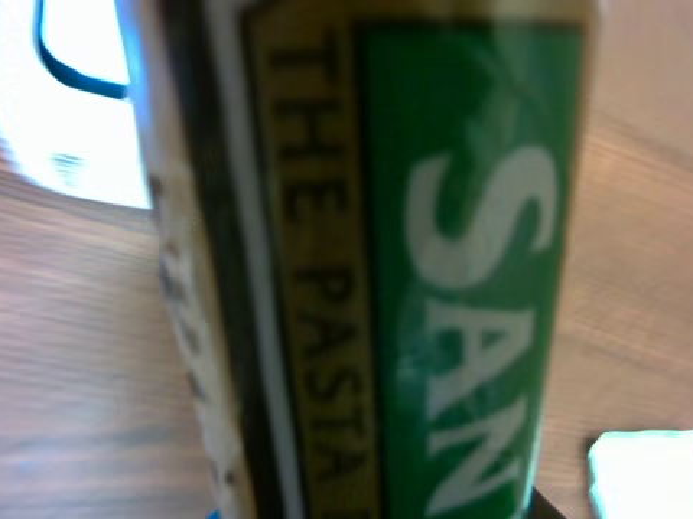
How far is the surface at (111, 75) to the surface at (42, 333)?
=> 0.114m
In three-dimensional space, how far apart are the surface at (153, 343) and the surface at (640, 183)?
=> 0.337m
Work out how far the surface at (653, 462) is from the camera's viewpoint.
=> 0.255m
The surface at (42, 333) — depth?
=> 0.212m
Along the viewing direction, how far away is the surface at (692, 71)?
=> 0.291m
Next, the distance between the surface at (28, 214) and the surface at (692, 71).
=> 0.393m
